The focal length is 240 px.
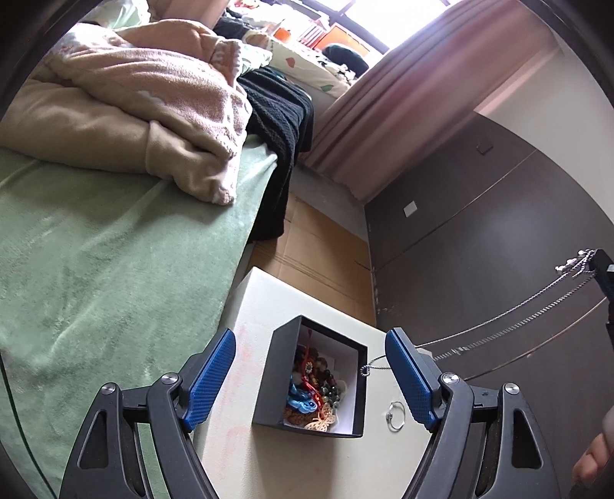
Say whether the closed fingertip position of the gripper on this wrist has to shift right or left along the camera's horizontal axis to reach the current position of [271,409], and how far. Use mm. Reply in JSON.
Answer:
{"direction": "left", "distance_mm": 33}

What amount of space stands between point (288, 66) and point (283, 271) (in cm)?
122.0

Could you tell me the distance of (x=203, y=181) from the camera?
0.28m

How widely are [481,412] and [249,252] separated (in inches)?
34.24

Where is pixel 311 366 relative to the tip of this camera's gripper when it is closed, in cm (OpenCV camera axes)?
(0.3, 7.3, 10.9)

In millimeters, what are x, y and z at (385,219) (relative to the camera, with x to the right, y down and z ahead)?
(487, -298, 1425)

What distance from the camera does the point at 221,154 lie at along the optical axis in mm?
297

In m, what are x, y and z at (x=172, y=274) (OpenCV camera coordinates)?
(-0.147, 0.008, 0.224)

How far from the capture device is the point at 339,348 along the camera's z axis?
0.27 metres

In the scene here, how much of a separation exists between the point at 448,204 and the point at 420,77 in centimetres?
77.7

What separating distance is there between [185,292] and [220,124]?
9.88 inches

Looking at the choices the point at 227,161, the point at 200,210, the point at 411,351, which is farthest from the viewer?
the point at 227,161

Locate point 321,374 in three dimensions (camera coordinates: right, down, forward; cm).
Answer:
(1.4, 12.1, 24.6)

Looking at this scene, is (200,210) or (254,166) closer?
(200,210)

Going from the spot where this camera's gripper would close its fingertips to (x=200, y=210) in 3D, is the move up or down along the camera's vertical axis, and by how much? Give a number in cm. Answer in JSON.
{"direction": "up", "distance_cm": 11.1}

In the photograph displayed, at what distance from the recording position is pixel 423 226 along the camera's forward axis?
1.12 meters

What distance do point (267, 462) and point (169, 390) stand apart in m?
0.19

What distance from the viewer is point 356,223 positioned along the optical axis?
1.51 m

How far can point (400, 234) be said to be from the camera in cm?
125.0

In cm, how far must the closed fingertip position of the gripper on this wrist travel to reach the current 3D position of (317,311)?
19.8

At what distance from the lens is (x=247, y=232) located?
345 millimetres

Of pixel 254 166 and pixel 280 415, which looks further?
pixel 254 166

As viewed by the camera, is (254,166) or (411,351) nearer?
(411,351)

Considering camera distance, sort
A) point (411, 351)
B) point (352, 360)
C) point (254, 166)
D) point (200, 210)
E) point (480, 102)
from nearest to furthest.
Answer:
point (411, 351) < point (352, 360) < point (200, 210) < point (254, 166) < point (480, 102)

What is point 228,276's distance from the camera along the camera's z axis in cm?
27.9

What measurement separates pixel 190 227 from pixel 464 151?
142.4cm

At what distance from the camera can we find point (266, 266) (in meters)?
0.89
